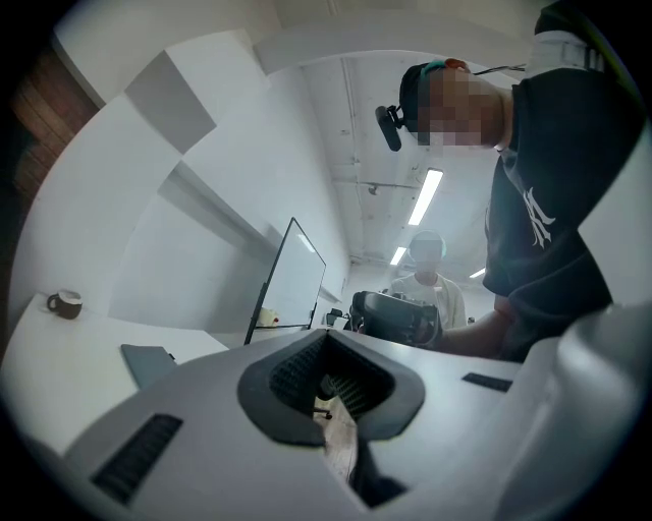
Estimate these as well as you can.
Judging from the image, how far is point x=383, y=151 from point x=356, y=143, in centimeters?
Straight line: 41.8 centimeters.

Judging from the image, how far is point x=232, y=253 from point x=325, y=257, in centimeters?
Straight line: 194.9 centimeters.

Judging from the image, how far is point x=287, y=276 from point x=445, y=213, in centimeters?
Straight line: 320.8 centimeters.

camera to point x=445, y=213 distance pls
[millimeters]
2547 millimeters from the camera.

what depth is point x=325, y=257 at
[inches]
The depth is 112.6 inches.

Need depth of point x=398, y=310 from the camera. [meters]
Maybe 0.175 meters.

